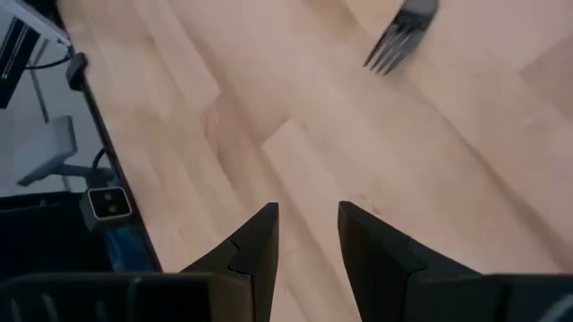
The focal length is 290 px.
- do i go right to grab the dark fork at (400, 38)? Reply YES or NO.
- YES.
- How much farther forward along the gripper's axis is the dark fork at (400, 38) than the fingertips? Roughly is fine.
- Approximately 13 cm.
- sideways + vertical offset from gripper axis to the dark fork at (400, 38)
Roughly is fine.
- Right by 7 cm and up by 7 cm.
